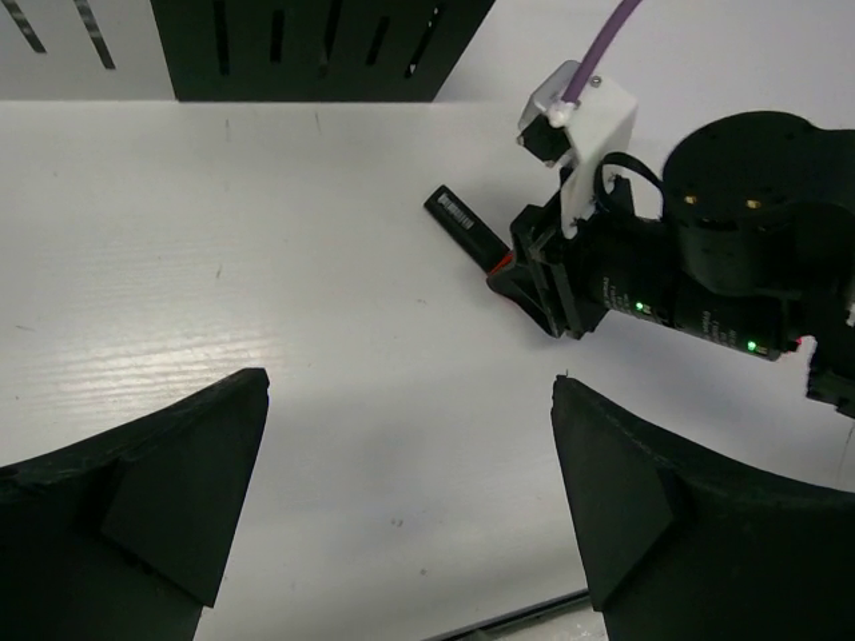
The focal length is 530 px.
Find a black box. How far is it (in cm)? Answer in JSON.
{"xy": [314, 46], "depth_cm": 32.3}
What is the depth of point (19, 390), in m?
0.31
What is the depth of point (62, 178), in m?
0.33
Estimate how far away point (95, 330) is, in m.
0.33
